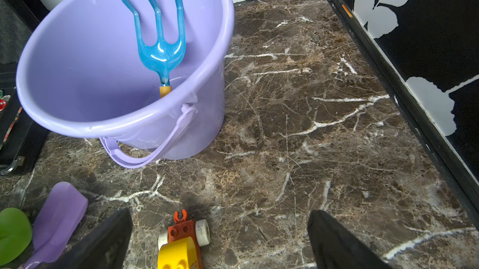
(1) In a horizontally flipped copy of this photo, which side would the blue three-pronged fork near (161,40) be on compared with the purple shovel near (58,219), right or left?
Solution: left
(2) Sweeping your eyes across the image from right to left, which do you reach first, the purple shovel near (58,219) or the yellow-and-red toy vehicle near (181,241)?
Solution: the yellow-and-red toy vehicle
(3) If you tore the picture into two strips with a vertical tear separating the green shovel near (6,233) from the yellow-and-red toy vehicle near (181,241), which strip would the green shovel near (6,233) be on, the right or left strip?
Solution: left
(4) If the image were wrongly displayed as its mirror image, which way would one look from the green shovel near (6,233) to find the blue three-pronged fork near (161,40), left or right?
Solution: left
